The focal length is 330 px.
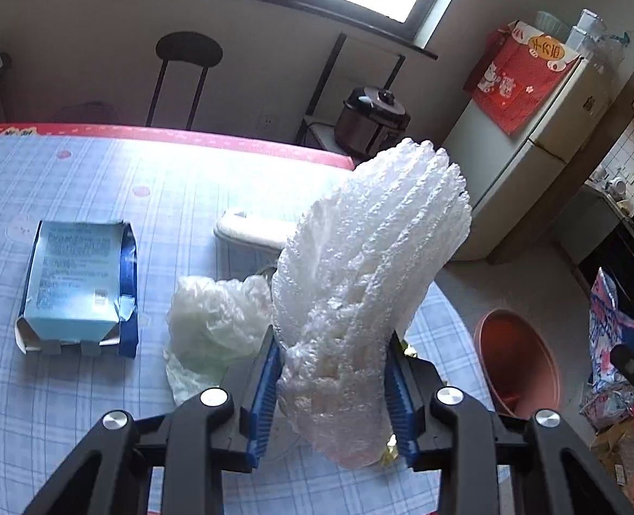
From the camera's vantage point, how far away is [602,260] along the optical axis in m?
2.28

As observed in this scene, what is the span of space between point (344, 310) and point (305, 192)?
1.594 feet

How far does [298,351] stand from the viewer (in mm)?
96

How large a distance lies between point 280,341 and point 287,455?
0.819ft

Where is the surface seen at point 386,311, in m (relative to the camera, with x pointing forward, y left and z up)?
(0.097, -0.021, -0.016)

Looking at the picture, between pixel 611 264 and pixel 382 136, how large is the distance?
2.71 m

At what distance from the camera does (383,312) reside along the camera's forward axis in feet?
0.32

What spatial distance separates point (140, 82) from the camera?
1.06m

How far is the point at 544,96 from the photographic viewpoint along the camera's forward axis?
1.11 m

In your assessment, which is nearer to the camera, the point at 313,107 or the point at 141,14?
the point at 141,14

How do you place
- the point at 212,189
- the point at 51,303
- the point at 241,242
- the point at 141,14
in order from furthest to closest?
the point at 141,14 > the point at 212,189 > the point at 241,242 > the point at 51,303

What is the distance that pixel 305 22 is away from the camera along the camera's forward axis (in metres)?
1.11

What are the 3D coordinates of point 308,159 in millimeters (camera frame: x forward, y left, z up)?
(636, 17, 191)

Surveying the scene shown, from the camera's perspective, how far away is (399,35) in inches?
54.70

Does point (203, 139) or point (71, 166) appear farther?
point (203, 139)

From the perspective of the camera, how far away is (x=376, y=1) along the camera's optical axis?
4.070 ft

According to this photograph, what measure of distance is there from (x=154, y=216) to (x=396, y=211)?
1.332 feet

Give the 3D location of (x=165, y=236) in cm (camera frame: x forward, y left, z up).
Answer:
(40.3, 19.7, 2.7)

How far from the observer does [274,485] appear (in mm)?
261

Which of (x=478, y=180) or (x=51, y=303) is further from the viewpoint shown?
(x=478, y=180)

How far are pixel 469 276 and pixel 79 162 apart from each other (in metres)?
1.96

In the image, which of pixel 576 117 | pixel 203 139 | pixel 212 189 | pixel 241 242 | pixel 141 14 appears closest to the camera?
pixel 241 242

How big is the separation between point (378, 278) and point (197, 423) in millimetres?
62
